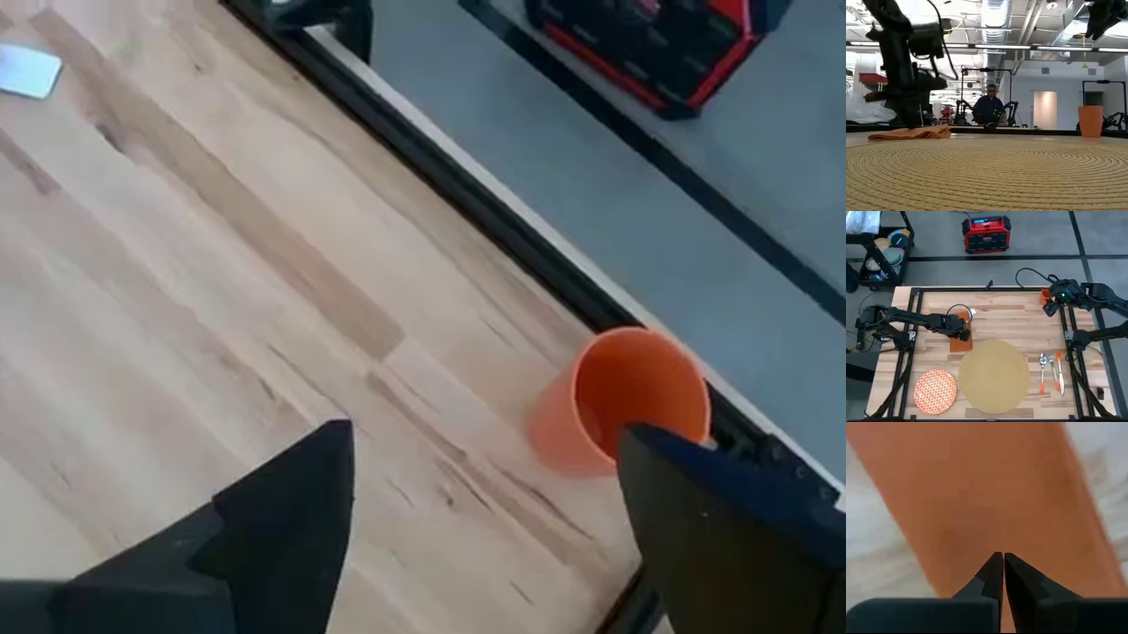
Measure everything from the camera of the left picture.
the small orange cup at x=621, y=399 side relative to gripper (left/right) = right
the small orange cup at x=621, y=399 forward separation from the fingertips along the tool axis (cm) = 25.2
